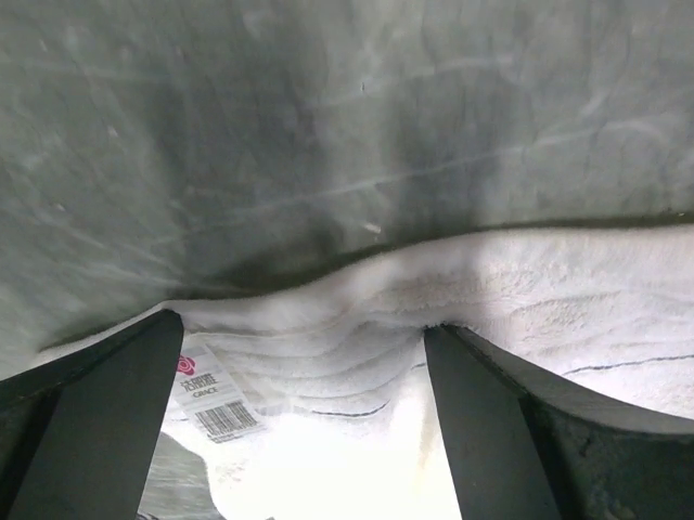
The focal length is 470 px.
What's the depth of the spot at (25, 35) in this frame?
~8 centimetres
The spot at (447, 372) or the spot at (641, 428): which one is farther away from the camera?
The spot at (447, 372)
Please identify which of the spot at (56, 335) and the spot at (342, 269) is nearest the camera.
The spot at (342, 269)
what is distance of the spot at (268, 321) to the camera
~14 centimetres
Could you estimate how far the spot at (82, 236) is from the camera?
~12 centimetres
